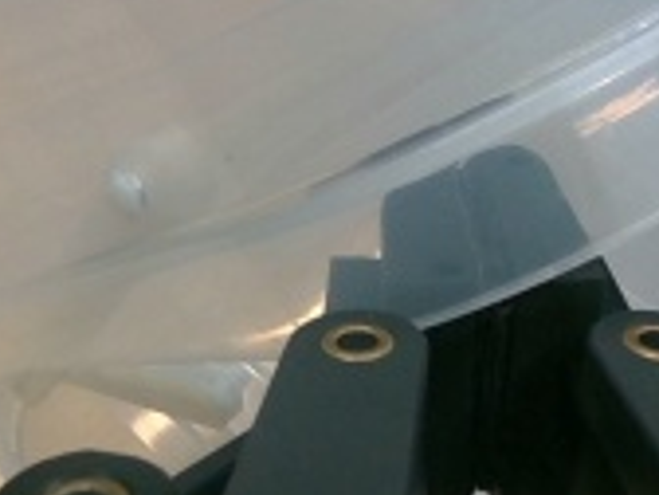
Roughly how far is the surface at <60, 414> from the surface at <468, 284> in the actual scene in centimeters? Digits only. 25.6
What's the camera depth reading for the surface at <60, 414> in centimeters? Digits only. 31.2
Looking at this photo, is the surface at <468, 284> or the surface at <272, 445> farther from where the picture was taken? surface at <468, 284>
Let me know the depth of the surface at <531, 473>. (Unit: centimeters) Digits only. 9.0
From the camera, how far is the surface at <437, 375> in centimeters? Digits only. 8.8
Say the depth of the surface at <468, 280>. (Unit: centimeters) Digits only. 8.8
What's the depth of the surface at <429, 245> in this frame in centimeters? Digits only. 9.2
